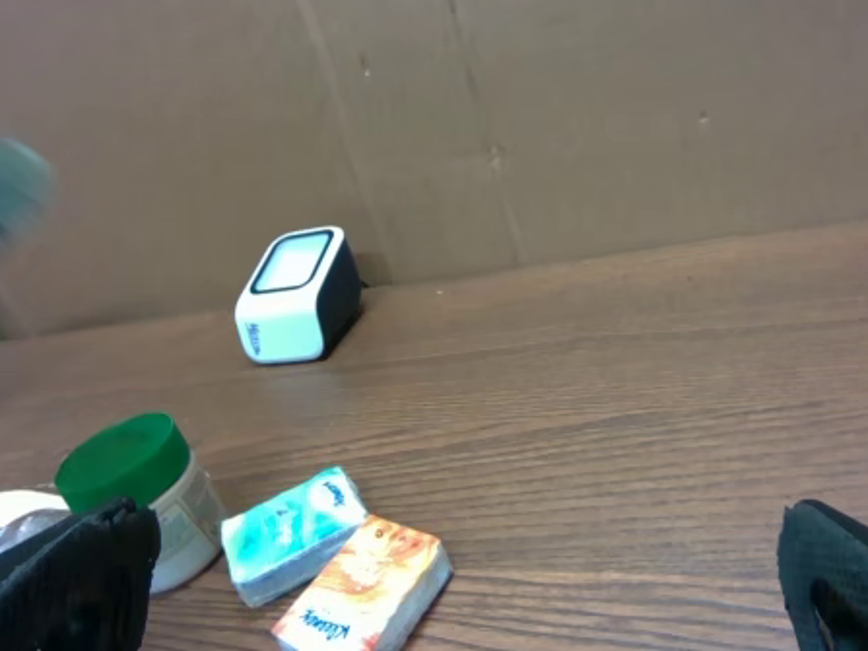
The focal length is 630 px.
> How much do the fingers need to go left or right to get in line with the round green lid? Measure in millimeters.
192mm to the left
